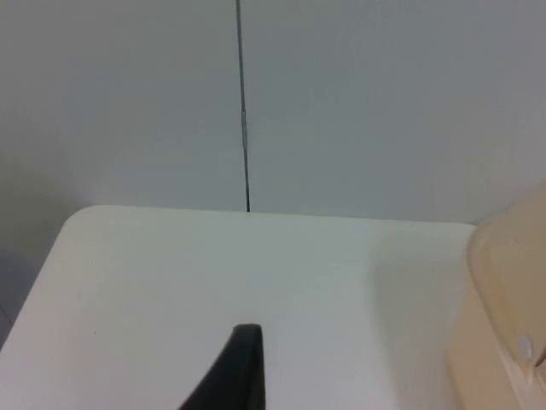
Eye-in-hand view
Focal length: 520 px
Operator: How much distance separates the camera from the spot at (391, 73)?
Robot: ~48.3 cm.
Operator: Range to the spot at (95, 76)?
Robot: ~50.0 cm.
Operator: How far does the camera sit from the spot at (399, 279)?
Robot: ~56.9 cm.
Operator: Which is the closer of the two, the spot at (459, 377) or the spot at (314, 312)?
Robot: The spot at (459, 377).
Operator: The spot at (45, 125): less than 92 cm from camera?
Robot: Yes.
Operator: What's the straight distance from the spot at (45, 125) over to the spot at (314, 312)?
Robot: ~33.9 cm.
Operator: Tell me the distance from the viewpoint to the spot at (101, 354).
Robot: ~49.6 cm.
